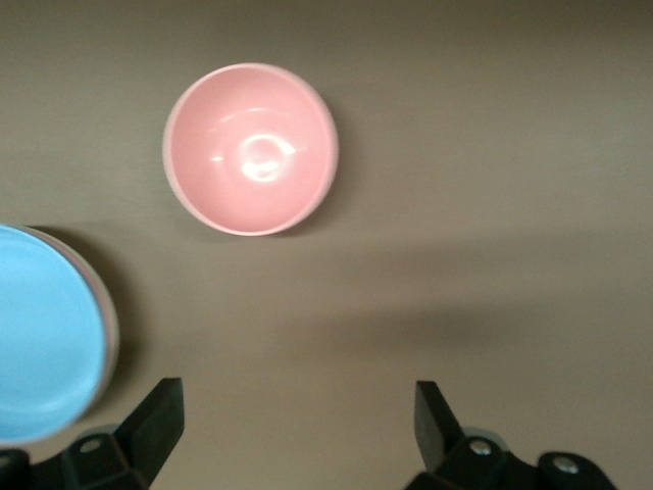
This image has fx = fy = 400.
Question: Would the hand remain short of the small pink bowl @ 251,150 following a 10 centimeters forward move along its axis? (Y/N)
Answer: Y

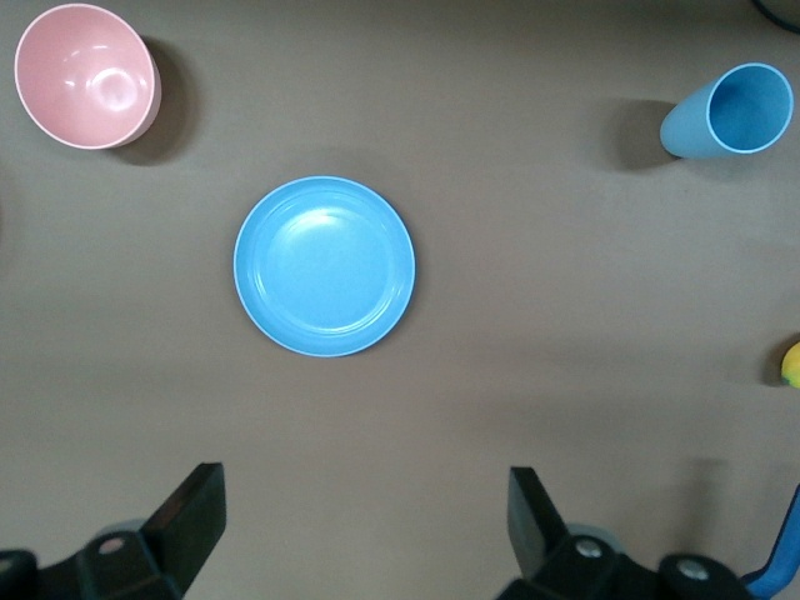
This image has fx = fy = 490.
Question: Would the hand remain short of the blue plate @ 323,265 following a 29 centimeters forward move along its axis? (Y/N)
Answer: Y

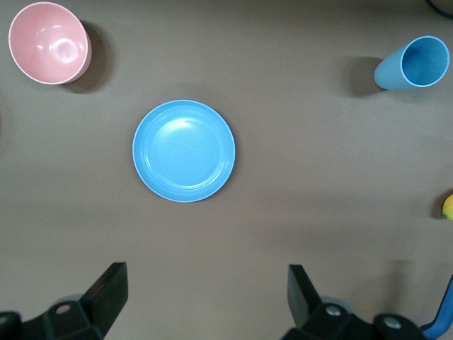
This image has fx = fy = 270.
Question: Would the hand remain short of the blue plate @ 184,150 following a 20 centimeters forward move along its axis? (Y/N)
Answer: Y

